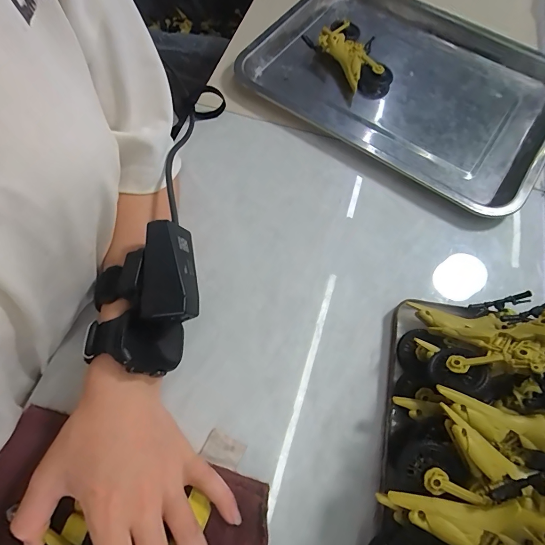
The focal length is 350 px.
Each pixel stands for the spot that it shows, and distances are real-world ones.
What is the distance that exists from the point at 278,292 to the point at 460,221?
0.201 m

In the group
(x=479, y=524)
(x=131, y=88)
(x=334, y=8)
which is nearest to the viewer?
(x=479, y=524)

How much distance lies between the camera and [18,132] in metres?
0.173

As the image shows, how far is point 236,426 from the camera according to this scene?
27.9 centimetres

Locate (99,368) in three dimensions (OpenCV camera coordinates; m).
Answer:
(-0.116, 0.064, 0.243)

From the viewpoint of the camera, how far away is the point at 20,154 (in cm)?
17.5

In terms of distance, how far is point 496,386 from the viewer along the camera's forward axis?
0.798 feet

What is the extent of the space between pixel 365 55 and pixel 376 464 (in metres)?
0.427

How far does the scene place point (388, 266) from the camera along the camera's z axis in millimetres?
332

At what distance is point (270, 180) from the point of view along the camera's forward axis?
0.367 m

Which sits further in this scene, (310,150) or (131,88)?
(310,150)

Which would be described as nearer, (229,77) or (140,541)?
(140,541)

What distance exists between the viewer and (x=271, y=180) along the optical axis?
36.7 centimetres

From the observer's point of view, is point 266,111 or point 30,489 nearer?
point 30,489

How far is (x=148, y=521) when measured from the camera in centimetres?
22.7

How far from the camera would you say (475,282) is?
330mm

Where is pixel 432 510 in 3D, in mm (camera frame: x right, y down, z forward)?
(89, 133, 196)

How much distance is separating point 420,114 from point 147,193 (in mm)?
324

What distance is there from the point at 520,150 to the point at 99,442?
0.487 m

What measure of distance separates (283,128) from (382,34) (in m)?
0.216

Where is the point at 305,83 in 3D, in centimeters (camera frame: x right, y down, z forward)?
(4.0, -23.1, 41.7)

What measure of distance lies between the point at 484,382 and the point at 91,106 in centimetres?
32.2

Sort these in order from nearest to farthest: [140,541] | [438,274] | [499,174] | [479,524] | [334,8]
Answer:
[479,524] < [140,541] < [438,274] < [499,174] < [334,8]
